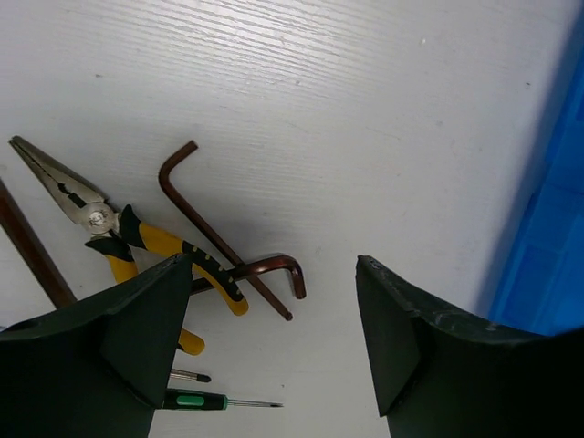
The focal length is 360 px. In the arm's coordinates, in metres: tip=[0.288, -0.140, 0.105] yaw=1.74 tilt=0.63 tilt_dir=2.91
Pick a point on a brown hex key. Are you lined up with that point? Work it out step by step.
Brown hex key: pixel (242, 271)
Going straight down, the gripper lands at: (239, 206)
Gap right in the image ≈ -0.001 m
Gap up in the image ≈ -0.045 m
Image right, in the arm's axes = (cos(yaw), sin(yaw)) = (cos(1.74), sin(1.74)) = (-0.168, 0.986)
Image up, in the arm's axes = (-sin(yaw), cos(yaw)) = (-0.986, -0.168)
Move = gap right × image right + gap up × image up = -0.001 × (-0.168, 0.986) + (-0.045) × (-0.986, -0.168) = (0.045, 0.007) m
Goal = tip + move = (0.288, -0.140) + (0.045, 0.007) = (0.333, -0.133) m
Length of the move = √(0.045² + 0.007²) = 0.046 m
Lined up (within 0.02 m)? 0.046 ≥ 0.02, so no
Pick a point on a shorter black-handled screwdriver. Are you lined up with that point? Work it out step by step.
Shorter black-handled screwdriver: pixel (177, 399)
Going straight down, the gripper lands at: (239, 206)
Gap right in the image ≈ -0.053 m
Gap up in the image ≈ -0.145 m
Image right, in the arm's axes = (cos(yaw), sin(yaw)) = (cos(1.74), sin(1.74)) = (-0.168, 0.986)
Image up, in the arm's axes = (-sin(yaw), cos(yaw)) = (-0.986, -0.168)
Move = gap right × image right + gap up × image up = -0.053 × (-0.168, 0.986) + (-0.145) × (-0.986, -0.168) = (0.152, -0.028) m
Goal = tip + move = (0.288, -0.140) + (0.152, -0.028) = (0.440, -0.168) m
Length of the move = √(0.152² + (-0.028)²) = 0.155 m
Lined up (within 0.02 m)? 0.155 ≥ 0.02, so no
